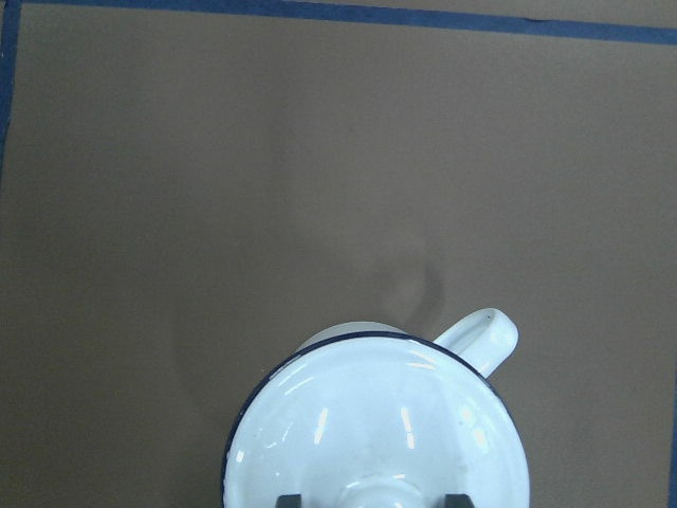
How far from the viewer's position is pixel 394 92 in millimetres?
281

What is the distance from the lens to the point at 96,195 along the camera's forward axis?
0.280 meters

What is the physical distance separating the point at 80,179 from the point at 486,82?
0.779 feet

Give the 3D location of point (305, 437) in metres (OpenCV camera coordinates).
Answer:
(-0.011, 0.061, 0.166)

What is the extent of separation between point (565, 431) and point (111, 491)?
0.845 ft

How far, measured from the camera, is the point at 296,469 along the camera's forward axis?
16.5 cm

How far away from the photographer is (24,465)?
276 millimetres

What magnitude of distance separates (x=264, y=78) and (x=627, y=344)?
25.5 centimetres

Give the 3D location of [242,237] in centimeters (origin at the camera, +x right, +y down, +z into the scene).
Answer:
(-5.5, -1.1, 27.9)

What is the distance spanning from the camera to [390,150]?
280 mm

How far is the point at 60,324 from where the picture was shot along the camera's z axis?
0.912 feet

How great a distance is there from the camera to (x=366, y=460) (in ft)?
0.536

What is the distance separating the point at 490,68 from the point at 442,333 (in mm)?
154

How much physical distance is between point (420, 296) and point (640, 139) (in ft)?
0.509

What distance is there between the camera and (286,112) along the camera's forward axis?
0.281 metres

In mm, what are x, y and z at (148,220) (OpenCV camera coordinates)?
(-108, -21, 279)

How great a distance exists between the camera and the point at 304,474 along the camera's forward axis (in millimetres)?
164

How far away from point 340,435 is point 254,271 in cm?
13.4
